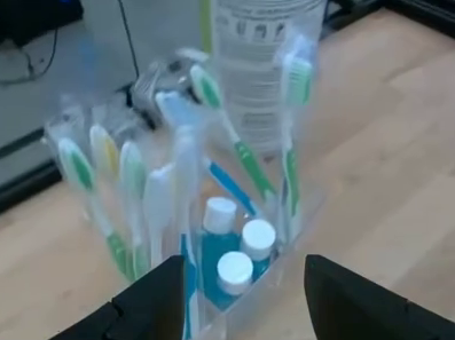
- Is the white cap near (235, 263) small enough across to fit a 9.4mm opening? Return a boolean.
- false
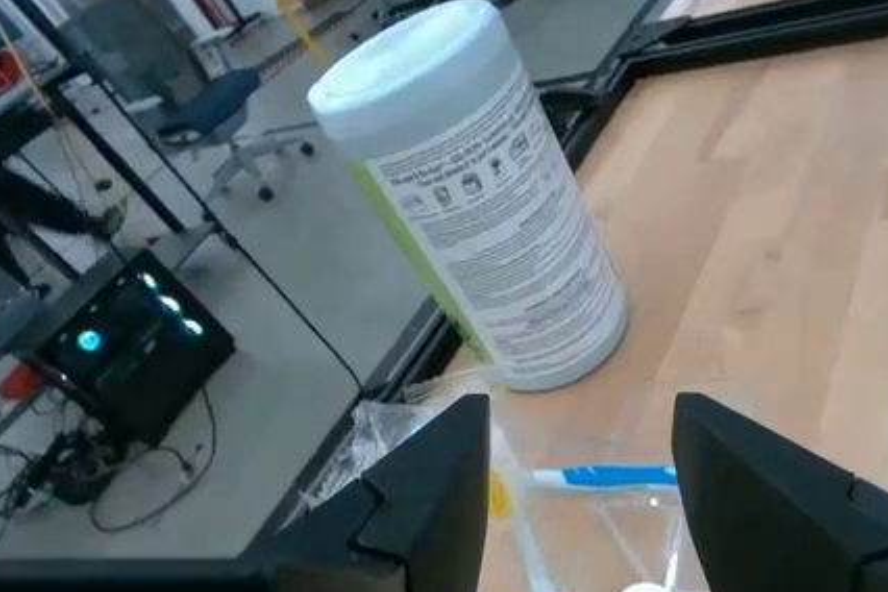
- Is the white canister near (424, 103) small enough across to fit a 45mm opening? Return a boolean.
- false
